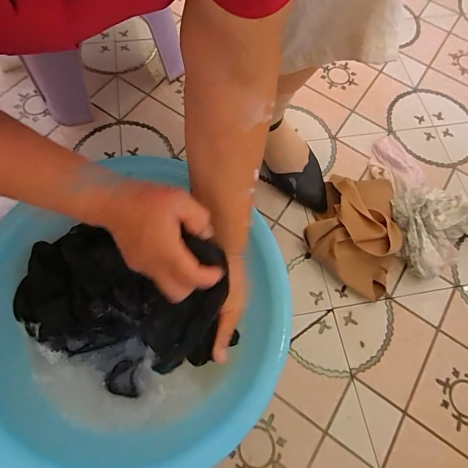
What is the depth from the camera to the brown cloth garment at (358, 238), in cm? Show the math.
Edge pixels: (370, 178), (370, 301)
True size across the line of sight ≈ 19.4 cm
Apparent size = 301 - 178 = 123 px
Focal length ≈ 380 px
Depth = focal length × true size / apparent size = 380 × 19.4 / 123 = 59.9 cm
